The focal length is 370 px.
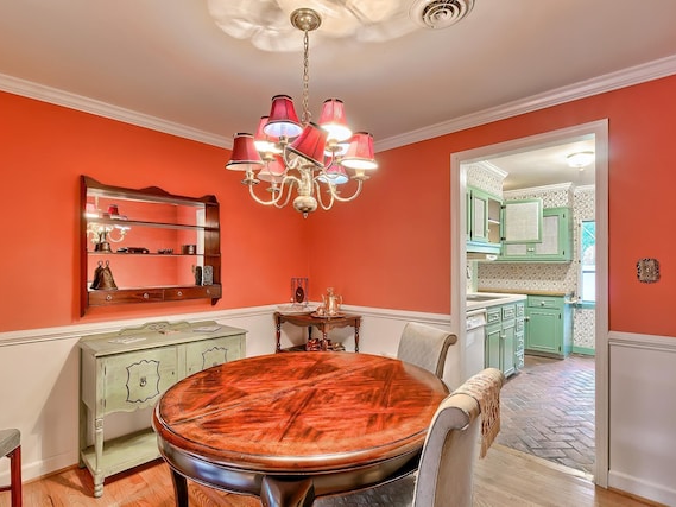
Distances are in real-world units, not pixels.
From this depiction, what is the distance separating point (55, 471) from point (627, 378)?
3.61 m

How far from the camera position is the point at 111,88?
7.62 ft

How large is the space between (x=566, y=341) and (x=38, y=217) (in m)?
6.14

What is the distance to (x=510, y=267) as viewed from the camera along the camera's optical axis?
598cm

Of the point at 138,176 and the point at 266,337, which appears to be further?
the point at 266,337

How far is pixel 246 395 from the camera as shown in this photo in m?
1.53

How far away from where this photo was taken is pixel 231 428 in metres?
1.25

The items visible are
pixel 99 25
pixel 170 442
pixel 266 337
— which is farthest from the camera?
pixel 266 337

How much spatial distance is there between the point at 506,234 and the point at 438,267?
3104 millimetres

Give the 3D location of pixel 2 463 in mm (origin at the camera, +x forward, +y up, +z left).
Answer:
(2192, -1265, 2015)

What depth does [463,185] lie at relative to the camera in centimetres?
294

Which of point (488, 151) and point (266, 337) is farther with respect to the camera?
point (266, 337)

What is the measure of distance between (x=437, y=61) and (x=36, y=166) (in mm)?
2542

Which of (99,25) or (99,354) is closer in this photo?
(99,25)

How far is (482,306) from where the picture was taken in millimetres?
3521

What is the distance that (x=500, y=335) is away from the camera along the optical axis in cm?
396

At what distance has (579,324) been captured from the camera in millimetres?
5456

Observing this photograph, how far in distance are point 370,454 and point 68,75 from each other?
2601mm

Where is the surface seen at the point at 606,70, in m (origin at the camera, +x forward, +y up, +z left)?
(2.15, 1.07, -1.56)

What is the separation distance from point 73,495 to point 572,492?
294cm

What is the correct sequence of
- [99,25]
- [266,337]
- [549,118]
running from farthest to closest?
[266,337] > [549,118] > [99,25]

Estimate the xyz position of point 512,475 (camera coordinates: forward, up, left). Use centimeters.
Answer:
(236, -143, -112)

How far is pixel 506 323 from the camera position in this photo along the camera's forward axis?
13.4ft
